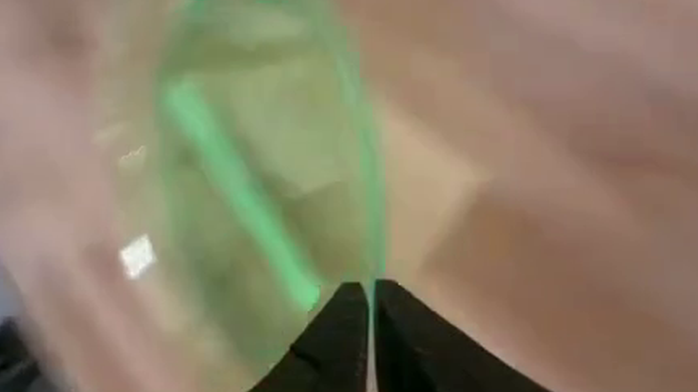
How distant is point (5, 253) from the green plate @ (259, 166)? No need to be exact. About 0.31 m, straight-line.
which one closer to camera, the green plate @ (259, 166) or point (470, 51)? point (470, 51)
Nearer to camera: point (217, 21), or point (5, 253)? point (217, 21)
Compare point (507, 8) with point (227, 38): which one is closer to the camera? point (507, 8)
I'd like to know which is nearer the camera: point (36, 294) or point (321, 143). Point (321, 143) is closest.
